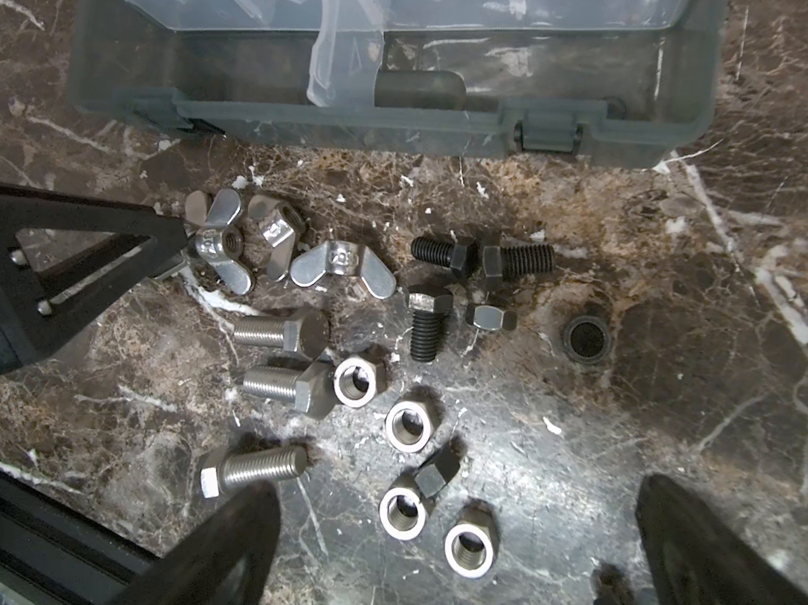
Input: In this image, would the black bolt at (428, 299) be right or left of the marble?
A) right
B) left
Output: B
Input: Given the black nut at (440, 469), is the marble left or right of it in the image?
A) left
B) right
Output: B
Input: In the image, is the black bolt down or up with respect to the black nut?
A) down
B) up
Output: B
